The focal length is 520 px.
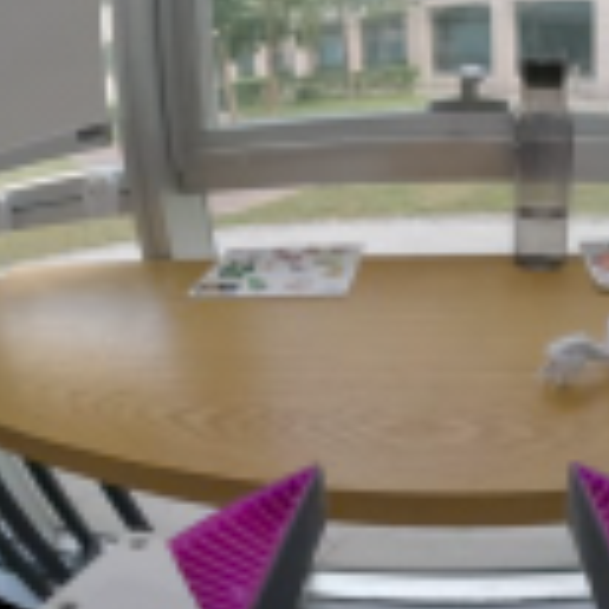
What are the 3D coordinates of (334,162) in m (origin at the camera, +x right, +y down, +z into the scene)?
(0.037, -0.201, 0.719)

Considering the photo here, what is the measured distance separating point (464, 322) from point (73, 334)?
0.469m

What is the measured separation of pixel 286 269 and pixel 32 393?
1.195 ft

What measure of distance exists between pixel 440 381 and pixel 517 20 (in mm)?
518

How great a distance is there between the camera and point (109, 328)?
609mm

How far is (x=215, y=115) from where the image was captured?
0.784m

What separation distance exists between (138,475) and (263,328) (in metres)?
0.218

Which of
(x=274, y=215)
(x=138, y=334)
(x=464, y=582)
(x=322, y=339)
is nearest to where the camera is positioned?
(x=322, y=339)

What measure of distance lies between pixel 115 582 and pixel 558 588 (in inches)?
52.32

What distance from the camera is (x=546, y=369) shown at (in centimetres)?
37.4

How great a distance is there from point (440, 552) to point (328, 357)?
1011 millimetres

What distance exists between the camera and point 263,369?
0.481 meters

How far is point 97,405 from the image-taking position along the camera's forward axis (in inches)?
18.37

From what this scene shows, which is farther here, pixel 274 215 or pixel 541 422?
pixel 274 215

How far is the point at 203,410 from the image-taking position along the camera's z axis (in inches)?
17.23

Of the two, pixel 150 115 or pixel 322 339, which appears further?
pixel 150 115

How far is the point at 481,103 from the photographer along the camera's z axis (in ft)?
2.121

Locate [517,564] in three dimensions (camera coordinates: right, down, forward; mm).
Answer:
(510, 696, 1148)

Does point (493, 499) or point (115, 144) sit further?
point (115, 144)

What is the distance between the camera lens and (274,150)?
73.4 cm

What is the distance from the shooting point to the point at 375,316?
54.0cm

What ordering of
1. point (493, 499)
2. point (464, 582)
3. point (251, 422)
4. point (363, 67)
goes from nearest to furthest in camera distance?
point (493, 499) → point (251, 422) → point (363, 67) → point (464, 582)

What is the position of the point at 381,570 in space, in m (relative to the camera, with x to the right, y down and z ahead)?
(0.164, 0.708, 1.238)
